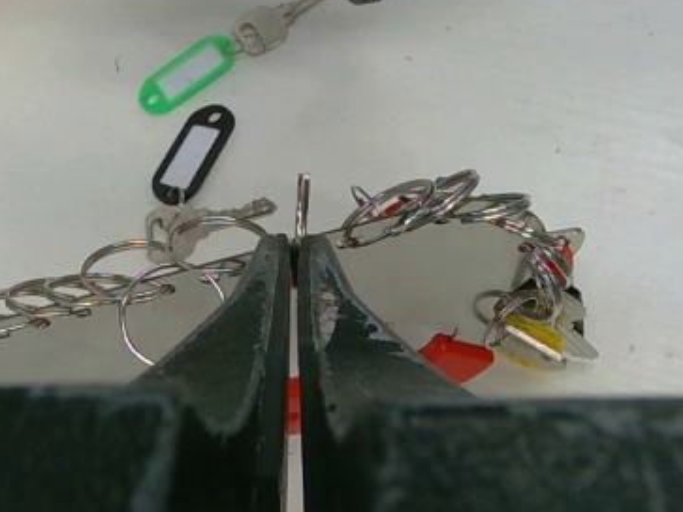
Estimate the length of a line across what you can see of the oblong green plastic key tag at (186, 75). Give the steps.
Real size ≈ 4.9 cm
Endpoints: (144, 106), (234, 41)
Size in the image = √((234 - 144)² + (106 - 41)²) = 111 px
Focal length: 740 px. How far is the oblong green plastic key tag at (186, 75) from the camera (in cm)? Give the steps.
Depth = focal length × real size / size in the image = 740 × 4.9 / 111 = 32.7 cm
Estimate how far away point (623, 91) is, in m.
0.261
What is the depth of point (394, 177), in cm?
26.9
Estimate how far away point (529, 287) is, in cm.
18.2
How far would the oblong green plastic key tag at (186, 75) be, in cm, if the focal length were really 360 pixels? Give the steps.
Depth = focal length × real size / size in the image = 360 × 4.9 / 111 = 15.9 cm
